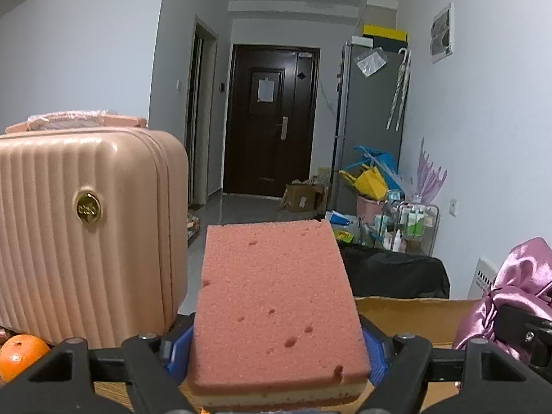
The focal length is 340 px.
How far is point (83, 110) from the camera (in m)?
2.282
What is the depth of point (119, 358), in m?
0.091
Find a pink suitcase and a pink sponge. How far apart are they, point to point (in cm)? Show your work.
Pink suitcase: pixel (65, 234), depth ≈ 25.5 cm
Pink sponge: pixel (276, 306), depth ≈ 13.8 cm
Difference across the image ≈ 19.0 cm
Depth difference = 25.5 - 13.8 = 11.7 cm
Straight-line distance = √(difference across the image² + depth difference²) = √(19.0² + 11.7²) = 22.3 cm
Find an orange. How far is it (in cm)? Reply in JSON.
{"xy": [22, 353], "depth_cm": 23.5}
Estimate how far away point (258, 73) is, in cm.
415.4
